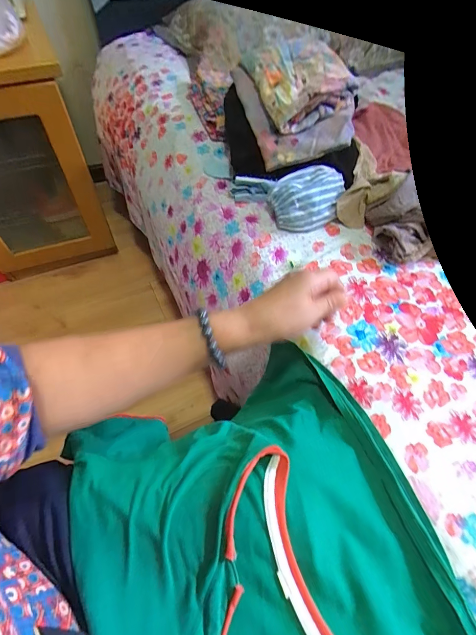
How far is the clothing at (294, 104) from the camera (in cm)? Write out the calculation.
Endpoints: (279, 40), (323, 155)
True size ≈ 20.5 cm
Apparent size = √((323 − 279)² + (155 − 40)²) = 123 px
Focal length ≈ 330 px
Depth = focal length × true size ÷ apparent size = 330 × 20.5 ÷ 123 = 55.0 cm
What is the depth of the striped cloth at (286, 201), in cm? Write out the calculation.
Endpoints: (232, 196), (344, 181)
True size ≈ 18.4 cm
Apparent size = √((344 − 232)² + (196 − 181)²) = 113 px
Depth = focal length × true size ÷ apparent size = 330 × 18.4 ÷ 113 = 53.7 cm
